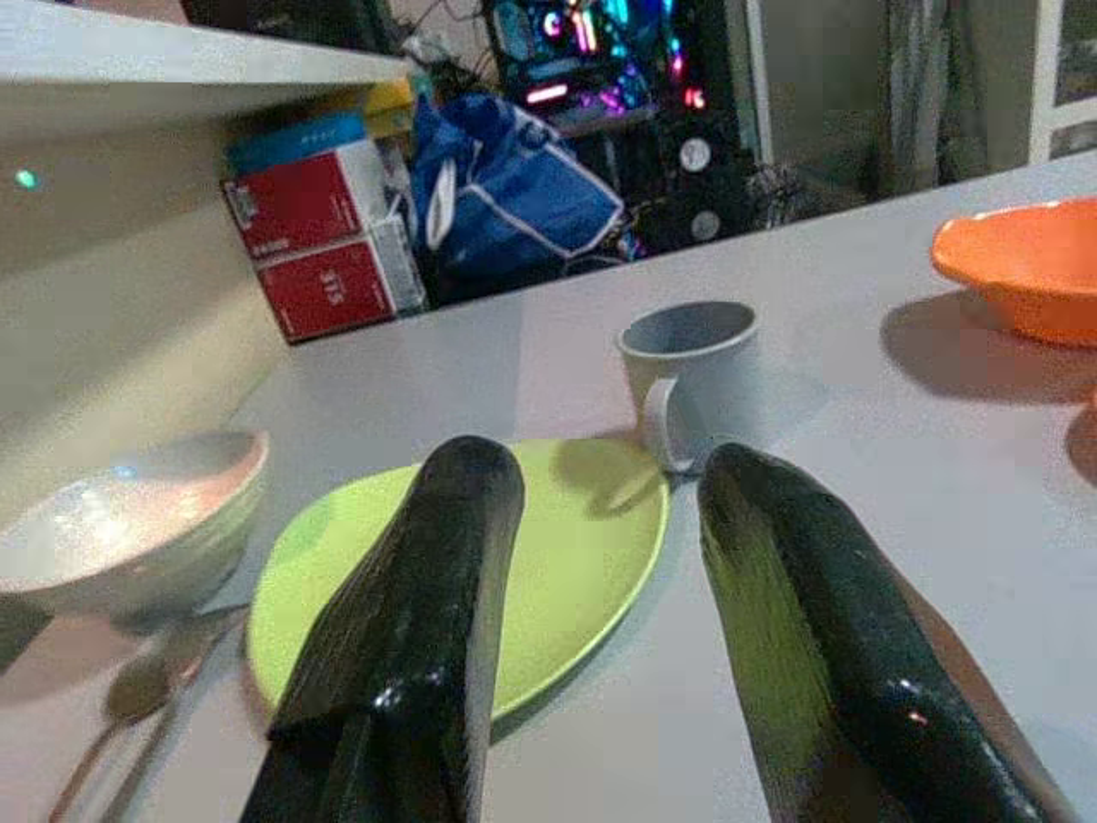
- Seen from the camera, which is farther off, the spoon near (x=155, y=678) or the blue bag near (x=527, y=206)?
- the blue bag
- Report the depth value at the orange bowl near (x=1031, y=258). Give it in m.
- approx. 0.487 metres
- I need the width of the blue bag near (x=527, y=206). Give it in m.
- approx. 0.245 metres
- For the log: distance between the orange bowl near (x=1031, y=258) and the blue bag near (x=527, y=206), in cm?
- approx. 56.1 centimetres
